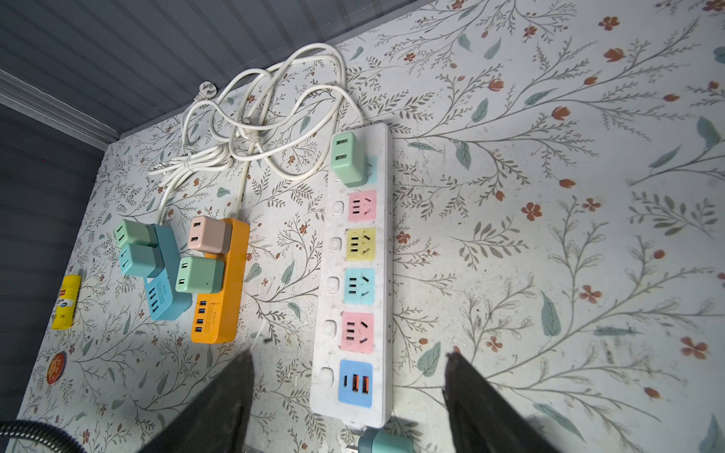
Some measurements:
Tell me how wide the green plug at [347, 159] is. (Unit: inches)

Approx. 1.6 in.

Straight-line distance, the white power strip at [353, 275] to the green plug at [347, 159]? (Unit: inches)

Approx. 4.5 in.

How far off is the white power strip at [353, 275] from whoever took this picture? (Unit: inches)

Approx. 10.7 in.

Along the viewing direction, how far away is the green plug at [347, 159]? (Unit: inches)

Approx. 10.3 in.

